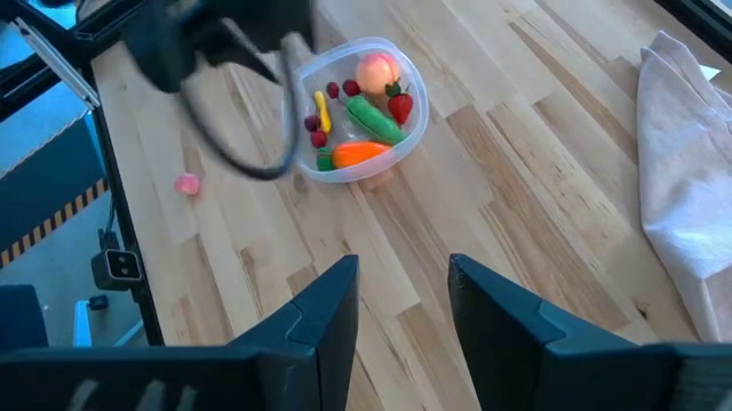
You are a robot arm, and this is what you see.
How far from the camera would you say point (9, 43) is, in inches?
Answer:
26.4
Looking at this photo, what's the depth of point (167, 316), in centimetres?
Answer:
47.9
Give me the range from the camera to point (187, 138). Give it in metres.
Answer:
0.557
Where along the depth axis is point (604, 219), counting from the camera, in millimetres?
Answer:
386
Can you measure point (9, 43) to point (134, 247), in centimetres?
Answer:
50.0
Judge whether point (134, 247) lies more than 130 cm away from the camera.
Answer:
no
